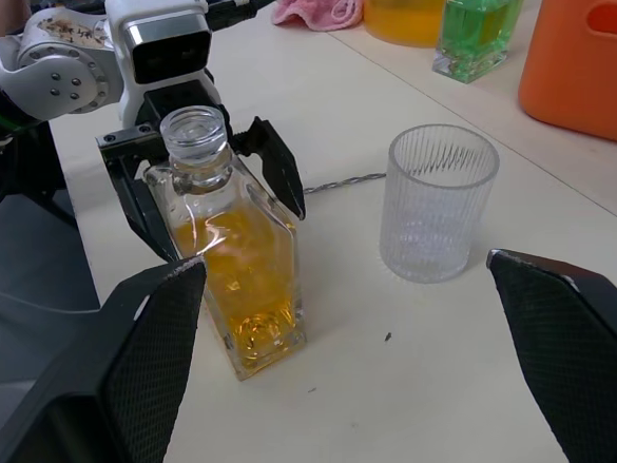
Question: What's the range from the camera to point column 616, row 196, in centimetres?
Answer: 35.9 centimetres.

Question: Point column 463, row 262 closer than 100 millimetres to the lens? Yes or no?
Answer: No.

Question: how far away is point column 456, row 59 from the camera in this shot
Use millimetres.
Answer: 491 millimetres.

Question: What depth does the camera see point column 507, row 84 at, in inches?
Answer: 19.5 inches.

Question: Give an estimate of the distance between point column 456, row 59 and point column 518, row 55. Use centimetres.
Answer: 12.0 centimetres.

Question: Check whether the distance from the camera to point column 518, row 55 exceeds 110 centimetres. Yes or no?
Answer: No.

